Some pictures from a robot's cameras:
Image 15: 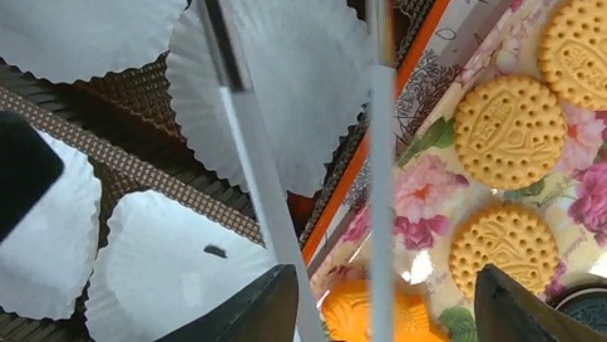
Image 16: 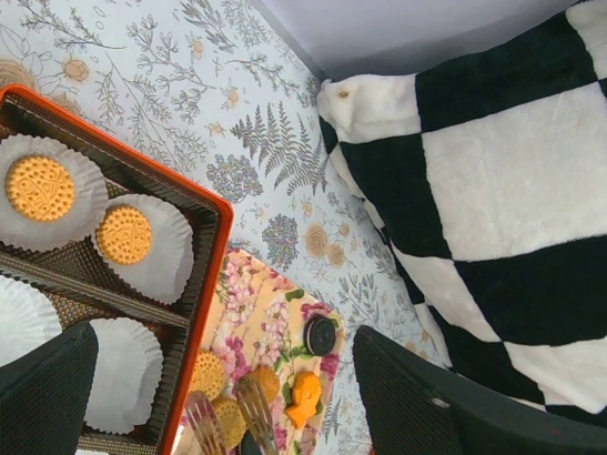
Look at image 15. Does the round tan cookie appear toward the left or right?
right
